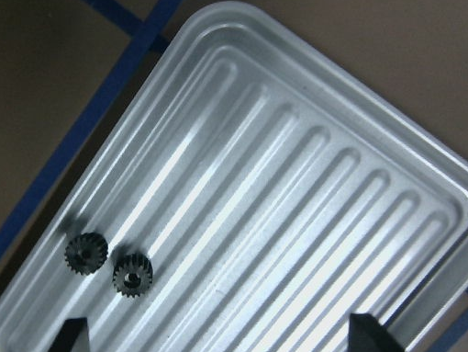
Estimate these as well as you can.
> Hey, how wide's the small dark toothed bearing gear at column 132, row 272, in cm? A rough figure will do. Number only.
2
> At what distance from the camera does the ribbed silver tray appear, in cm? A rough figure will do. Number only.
23
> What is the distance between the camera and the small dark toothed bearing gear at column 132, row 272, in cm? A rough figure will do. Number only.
23
